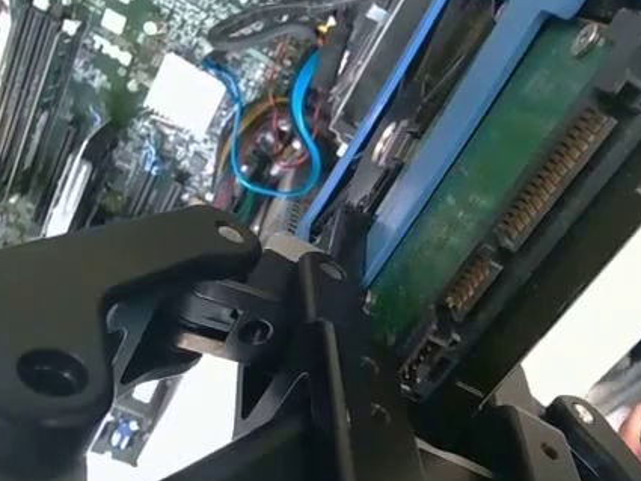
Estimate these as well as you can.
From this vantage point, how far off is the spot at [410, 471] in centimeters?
7.3 cm
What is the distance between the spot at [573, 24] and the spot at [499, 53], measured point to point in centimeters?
1.9 cm
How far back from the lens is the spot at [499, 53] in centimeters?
11.8 cm
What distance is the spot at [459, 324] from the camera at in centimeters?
10.4 cm
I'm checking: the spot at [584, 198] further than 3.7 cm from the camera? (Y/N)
Y
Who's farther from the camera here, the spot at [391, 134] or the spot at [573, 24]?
the spot at [391, 134]
